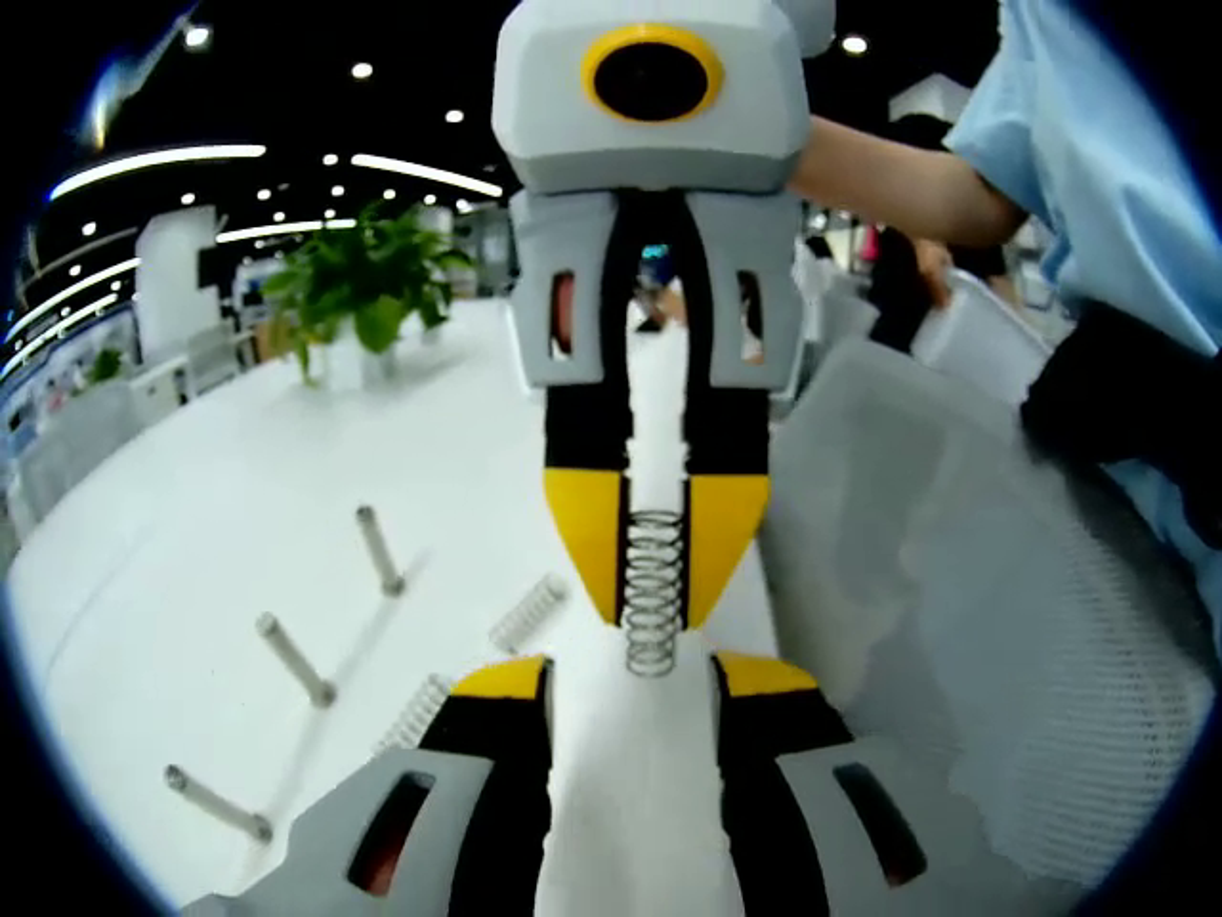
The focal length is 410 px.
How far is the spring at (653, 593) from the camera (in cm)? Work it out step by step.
True size ≈ 1.6 cm
Edges: (625, 591), (680, 595)
Apparent size = √((680 - 625)² + (595 - 591)²) = 55 px
Distance from the camera = focal length · true size / apparent size = 410 · 1.6 / 55 = 11.9 cm
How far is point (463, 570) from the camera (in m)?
0.230
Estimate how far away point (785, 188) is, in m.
0.089
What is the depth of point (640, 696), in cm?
16.4
